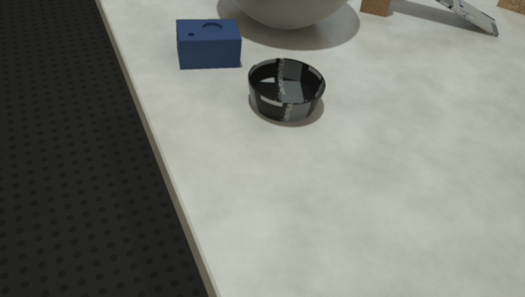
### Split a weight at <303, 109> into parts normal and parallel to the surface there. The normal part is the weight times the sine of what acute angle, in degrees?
About 12 degrees.

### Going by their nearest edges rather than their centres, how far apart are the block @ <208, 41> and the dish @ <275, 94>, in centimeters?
About 3.1 centimeters.

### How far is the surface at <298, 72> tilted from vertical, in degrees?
About 13 degrees.

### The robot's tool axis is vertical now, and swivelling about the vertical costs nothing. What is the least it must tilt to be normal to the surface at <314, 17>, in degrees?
About 57 degrees.

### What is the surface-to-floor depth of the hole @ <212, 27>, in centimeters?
About 0.3 centimeters.

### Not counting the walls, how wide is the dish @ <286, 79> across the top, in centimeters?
About 6.9 centimeters.

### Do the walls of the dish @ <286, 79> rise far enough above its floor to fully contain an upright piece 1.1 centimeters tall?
Yes.

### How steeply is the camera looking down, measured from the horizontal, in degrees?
About 44 degrees.

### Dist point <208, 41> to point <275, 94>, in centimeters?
About 8.4 centimeters.

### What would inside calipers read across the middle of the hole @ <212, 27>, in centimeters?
About 2.0 centimeters.

